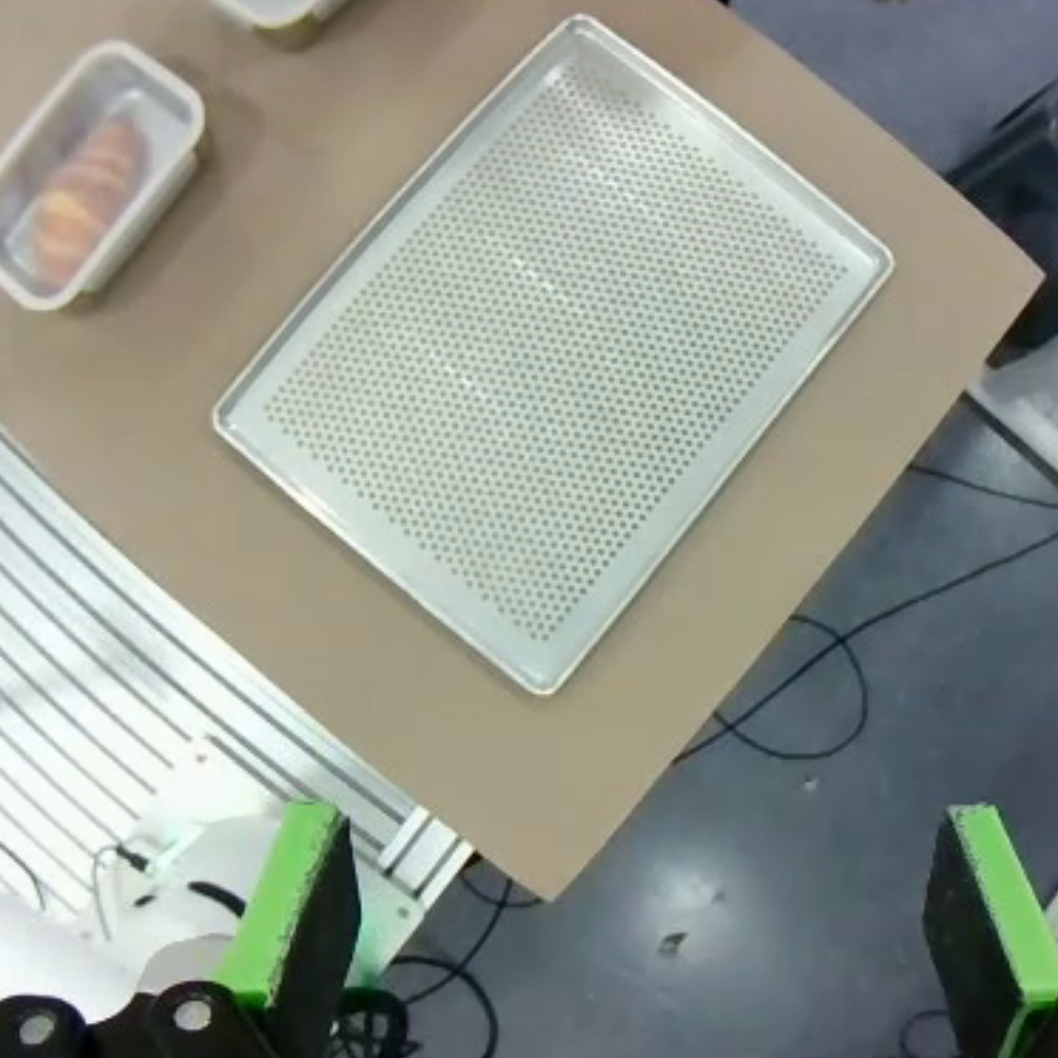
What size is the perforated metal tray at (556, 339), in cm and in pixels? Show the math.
True span ≈ 41.0 cm
Opposite edges: (374, 564), (733, 123)
Apparent span = sqrt((733 - 374)^2 + (564 - 123)^2) = 569 px
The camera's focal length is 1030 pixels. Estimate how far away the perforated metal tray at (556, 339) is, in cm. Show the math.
Distance = focal length * true span / apparent span = 1030 * 41.0 / 569 = 74.2 cm
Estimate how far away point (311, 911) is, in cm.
11.5
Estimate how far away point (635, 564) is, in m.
0.700
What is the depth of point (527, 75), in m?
0.709
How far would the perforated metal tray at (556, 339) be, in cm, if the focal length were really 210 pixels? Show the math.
Distance = focal length * true span / apparent span = 210 * 41.0 / 569 = 15.1 cm
